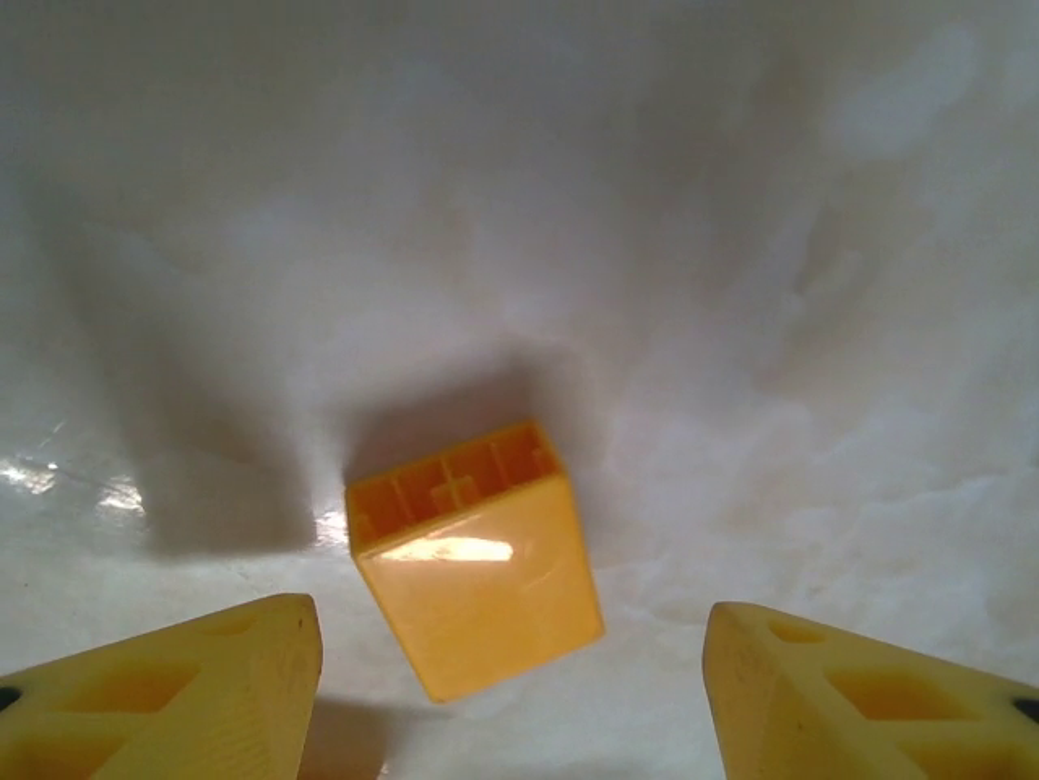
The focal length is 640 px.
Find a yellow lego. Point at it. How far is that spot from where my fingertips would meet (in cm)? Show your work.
Where the fingertips would meet: pixel (514, 628), depth ≈ 9.4 cm
Yellow lego: pixel (466, 545), depth ≈ 9.0 cm
Forward = object depth − fingertip depth = 9.0 − 9.4 = -0.4 cm
Right of the fingertips ≈ -0.7 cm
Down from the fingertips ≈ -1.3 cm
Distance = √(forward² + right² + down²) = √((-0.4)² + (-0.7)² + (-1.3)²) = 1.5 cm
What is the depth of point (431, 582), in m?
0.091
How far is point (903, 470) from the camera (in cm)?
13.5
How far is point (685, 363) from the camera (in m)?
0.104
